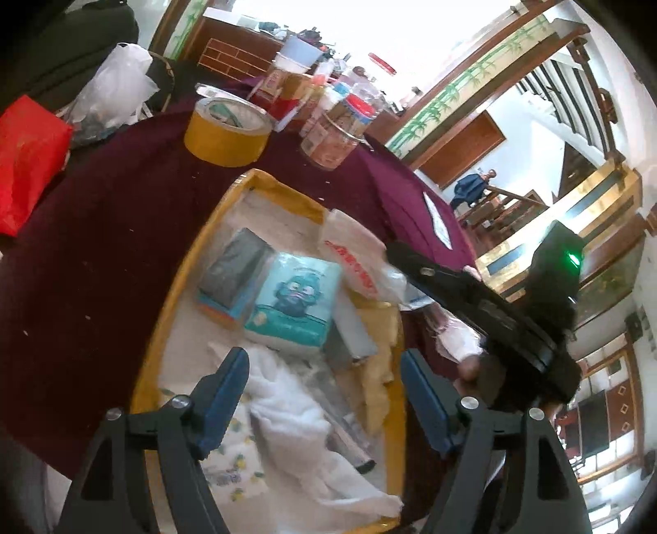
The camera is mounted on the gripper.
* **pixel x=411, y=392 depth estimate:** 10 cm
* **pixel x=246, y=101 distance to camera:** 35 cm
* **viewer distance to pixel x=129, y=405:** 11 cm
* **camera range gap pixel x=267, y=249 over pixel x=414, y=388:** 11 cm
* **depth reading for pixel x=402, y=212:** 53 cm
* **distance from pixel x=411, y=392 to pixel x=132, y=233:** 22 cm
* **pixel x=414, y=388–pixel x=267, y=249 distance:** 16 cm
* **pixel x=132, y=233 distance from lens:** 16 cm
